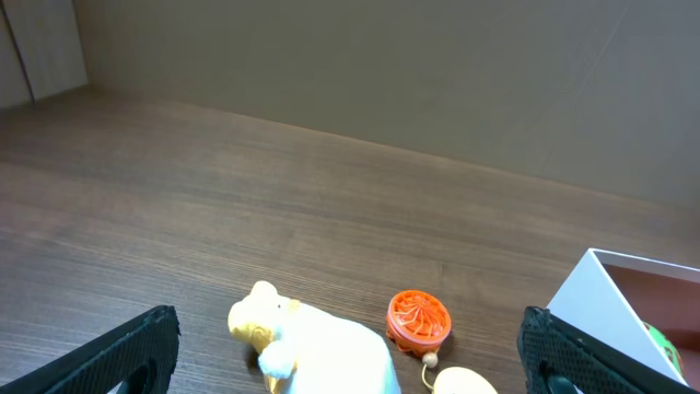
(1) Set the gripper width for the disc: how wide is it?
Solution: 51 millimeters.
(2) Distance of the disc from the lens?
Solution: 287 millimeters.
